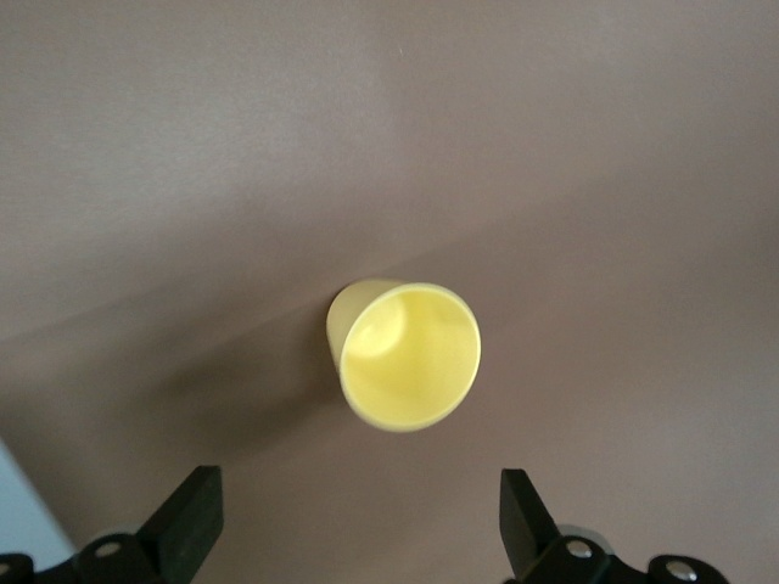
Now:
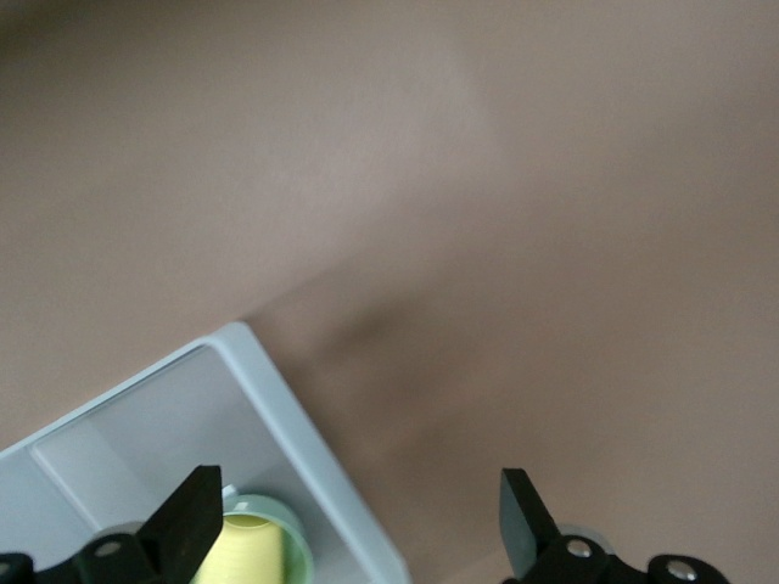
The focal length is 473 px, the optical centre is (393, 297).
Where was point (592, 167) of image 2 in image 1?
[502, 228]
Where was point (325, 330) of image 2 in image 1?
[104, 406]
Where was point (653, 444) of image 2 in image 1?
hidden
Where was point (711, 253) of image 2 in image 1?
[606, 344]
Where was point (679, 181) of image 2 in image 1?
[588, 261]
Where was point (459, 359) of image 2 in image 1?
[305, 454]
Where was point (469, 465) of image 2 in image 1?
out of view
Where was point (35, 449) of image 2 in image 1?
out of view
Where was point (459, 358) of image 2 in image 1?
[305, 452]
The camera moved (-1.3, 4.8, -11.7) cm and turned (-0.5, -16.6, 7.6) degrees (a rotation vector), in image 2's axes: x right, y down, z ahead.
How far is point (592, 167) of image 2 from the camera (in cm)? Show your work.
Same point in image 1: (502, 228)
Lens distortion: small
Corrected for the turn = (502, 228) rotated by (0.5, 16.6, -7.6) degrees = (649, 190)
Disparity in x = 649 − 592 = 57 px
Pixels from centre = 649 − 393 = 256 px
Depth = (focal length × move right − pixels from centre × move ahead) ÷ disparity = (473 × (-1.3) − 256 × (-11.7)) ÷ 57 = (-614.9 − (-2995.2)) ÷ 57 = 2380.3 ÷ 57 = 41.8 cm
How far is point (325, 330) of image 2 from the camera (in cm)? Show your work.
Same point in image 1: (104, 406)
Lens distortion: small
Corrected for the turn = (104, 406) rotated by (0.5, 16.6, -7.6) degrees = (282, 414)
Disparity in y = 414 − 330 = 84 px
Pixels from centre = 414 − 297 = 117 px
Depth = (focal length × move down − pixels from centre × move ahead) ÷ disparity = (473 × 4.8 − 117 × (-11.7)) ÷ 84 = (2270.4 − (-1368.9)) ÷ 84 = 3639.3 ÷ 84 = 43.3 cm
